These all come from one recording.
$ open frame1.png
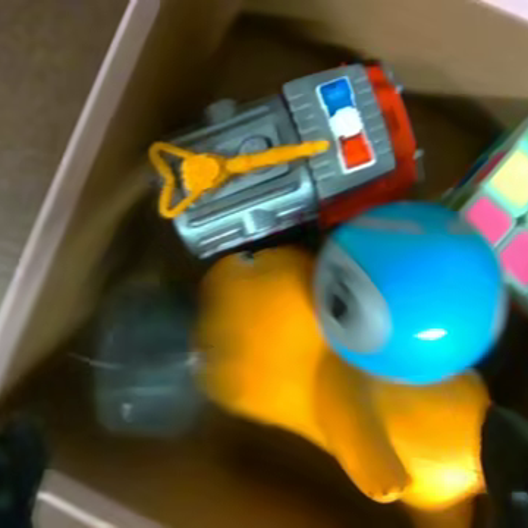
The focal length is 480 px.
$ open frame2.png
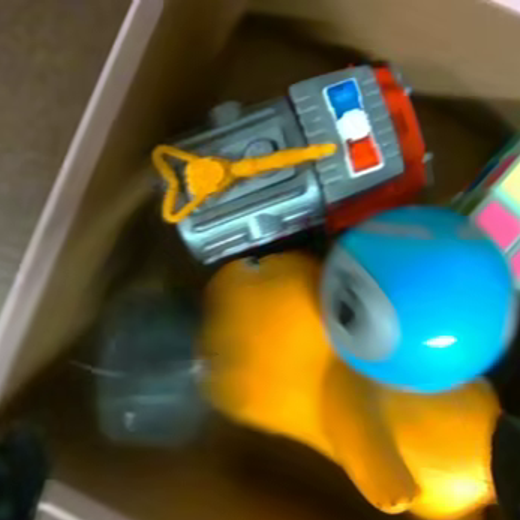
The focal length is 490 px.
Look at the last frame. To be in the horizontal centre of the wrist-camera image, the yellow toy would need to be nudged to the left.
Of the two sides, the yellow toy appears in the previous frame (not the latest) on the right.
